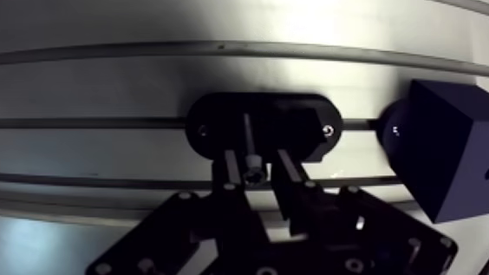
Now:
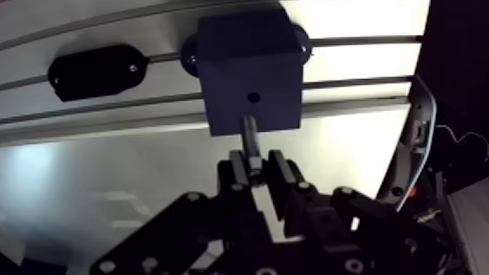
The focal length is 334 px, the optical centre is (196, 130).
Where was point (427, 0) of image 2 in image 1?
out of view
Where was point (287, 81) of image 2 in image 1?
out of view
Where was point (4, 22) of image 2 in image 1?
[140, 10]
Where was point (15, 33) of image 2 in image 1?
[152, 33]
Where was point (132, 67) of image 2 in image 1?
[330, 128]
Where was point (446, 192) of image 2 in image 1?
out of view
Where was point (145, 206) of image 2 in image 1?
out of view
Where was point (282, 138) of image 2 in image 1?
hidden
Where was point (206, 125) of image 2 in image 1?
hidden
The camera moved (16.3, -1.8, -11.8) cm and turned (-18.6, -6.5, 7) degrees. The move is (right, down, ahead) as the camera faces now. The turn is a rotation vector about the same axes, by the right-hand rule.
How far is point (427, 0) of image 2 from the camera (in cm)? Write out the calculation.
Match in image 1: out of view, so can't triangulate
Depth ≈ 23.6 cm
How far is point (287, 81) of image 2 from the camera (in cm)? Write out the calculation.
Match in image 1: out of view, so can't triangulate
Depth ≈ 23.2 cm
